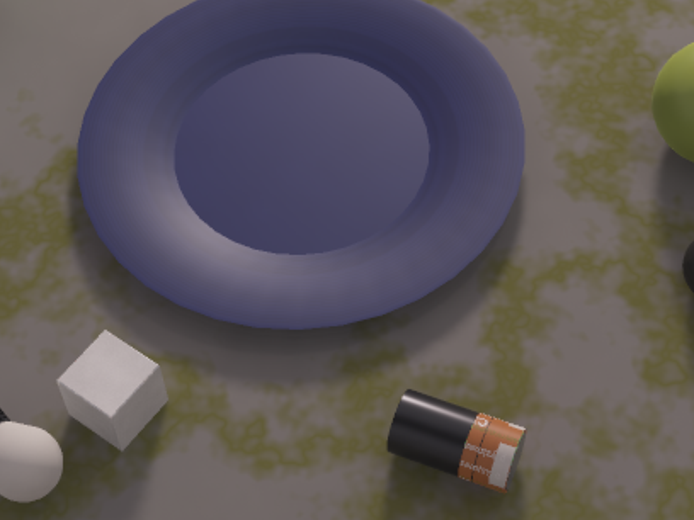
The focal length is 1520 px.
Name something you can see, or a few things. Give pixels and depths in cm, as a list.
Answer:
- plate (301, 153): 86.6 cm
- block (113, 390): 74.7 cm

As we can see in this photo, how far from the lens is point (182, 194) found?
0.85 m

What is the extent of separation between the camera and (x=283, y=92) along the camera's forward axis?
0.89m

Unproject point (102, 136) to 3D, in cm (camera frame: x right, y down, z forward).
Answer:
(-13.9, -7.0, 86.6)

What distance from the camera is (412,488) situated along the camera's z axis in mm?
752

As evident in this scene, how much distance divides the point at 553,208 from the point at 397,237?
0.09 metres

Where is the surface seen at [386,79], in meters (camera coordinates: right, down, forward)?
(0.024, -0.107, 0.895)

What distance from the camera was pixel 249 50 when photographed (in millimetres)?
907

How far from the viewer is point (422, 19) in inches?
35.75

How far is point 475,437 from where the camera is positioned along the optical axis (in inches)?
28.74

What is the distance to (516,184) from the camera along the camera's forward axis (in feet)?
2.74

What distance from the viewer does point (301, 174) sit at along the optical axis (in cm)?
85.7
